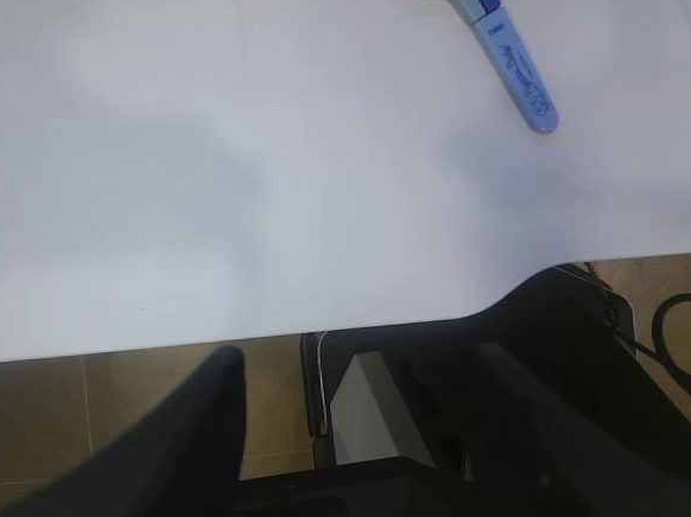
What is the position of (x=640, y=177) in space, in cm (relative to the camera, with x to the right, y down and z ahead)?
(16.1, -4.4, 31.8)

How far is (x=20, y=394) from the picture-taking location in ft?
3.212

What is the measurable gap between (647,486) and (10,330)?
0.297 m

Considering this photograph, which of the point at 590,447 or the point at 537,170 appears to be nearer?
the point at 590,447

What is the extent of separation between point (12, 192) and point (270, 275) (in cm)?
13.0

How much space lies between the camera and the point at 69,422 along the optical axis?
995mm

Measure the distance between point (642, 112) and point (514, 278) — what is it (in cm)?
11.3

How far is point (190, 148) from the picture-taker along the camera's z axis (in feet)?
0.954

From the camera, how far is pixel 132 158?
0.288m

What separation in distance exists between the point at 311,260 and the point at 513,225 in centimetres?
11.0

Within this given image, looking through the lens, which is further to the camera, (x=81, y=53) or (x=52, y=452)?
(x=52, y=452)

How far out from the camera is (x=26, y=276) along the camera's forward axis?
0.289 metres

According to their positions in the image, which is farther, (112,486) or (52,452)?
(52,452)

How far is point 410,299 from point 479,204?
0.205ft

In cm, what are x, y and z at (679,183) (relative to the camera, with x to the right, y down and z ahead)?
(18.3, -4.2, 32.1)

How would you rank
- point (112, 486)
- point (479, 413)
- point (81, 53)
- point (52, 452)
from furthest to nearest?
point (52, 452) > point (81, 53) > point (479, 413) > point (112, 486)

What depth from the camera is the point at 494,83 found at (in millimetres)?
304

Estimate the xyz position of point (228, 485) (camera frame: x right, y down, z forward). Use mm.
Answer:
(-21, 41, 109)

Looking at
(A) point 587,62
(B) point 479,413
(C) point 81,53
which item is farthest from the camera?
(A) point 587,62

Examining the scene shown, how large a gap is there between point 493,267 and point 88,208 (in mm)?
210

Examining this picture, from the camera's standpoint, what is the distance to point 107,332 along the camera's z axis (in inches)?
11.67

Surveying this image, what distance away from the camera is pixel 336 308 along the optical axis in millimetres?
308

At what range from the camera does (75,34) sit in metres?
0.280
